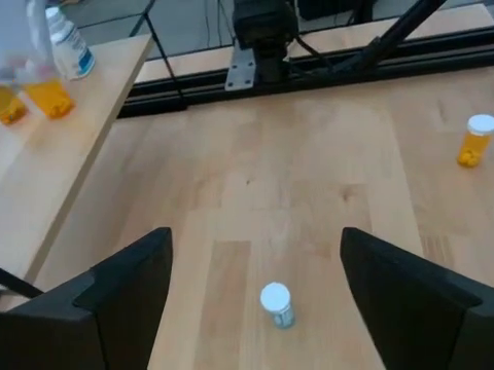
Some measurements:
tool tip to the cap at pixel (484, 123): 36.5 centimetres.
